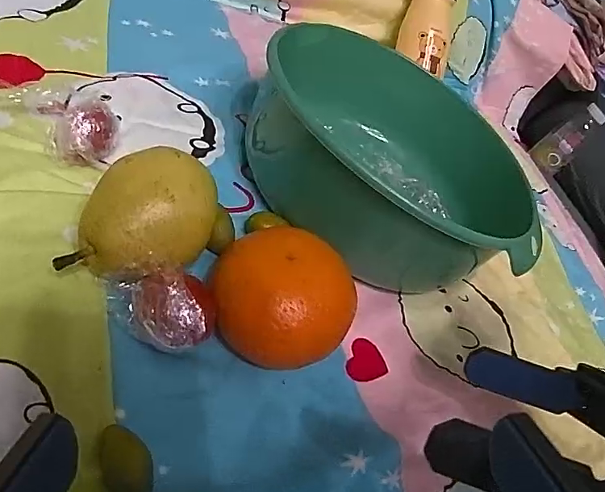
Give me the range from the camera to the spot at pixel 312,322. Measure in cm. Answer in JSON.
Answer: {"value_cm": 19.6}
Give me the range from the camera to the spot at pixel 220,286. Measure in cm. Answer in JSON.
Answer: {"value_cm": 20.0}
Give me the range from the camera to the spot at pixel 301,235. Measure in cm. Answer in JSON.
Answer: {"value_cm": 21.5}
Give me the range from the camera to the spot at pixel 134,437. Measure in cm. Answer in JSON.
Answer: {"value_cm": 15.4}
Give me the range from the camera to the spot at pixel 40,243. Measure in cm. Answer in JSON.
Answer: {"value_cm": 19.4}
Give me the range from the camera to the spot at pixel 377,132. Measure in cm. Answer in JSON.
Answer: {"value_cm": 40.0}
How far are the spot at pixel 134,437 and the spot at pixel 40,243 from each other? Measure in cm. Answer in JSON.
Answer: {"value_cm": 9.6}
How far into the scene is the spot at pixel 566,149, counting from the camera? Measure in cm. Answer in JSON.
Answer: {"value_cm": 78.1}
